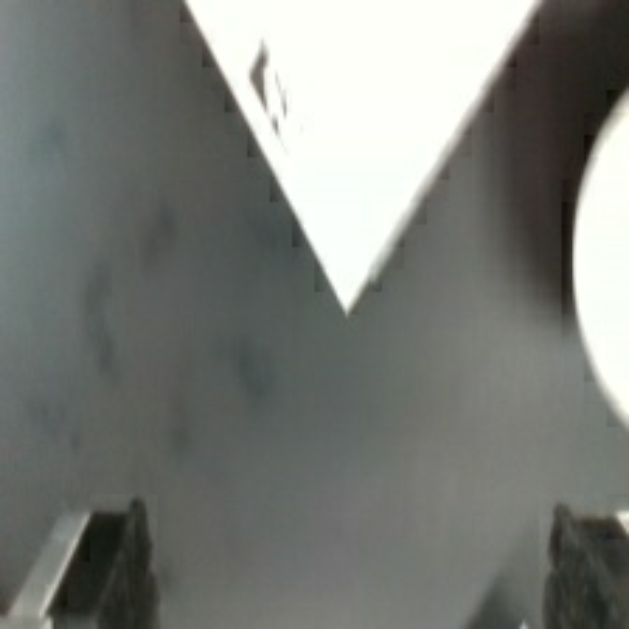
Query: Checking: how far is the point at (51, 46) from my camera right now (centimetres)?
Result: 14.6
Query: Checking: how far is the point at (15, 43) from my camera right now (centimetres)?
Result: 14.5
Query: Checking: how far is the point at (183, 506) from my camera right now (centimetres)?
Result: 17.3
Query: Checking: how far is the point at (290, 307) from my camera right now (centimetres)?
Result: 16.2
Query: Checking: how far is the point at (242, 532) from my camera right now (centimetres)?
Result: 17.6
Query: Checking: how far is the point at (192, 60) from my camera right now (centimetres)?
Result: 14.8
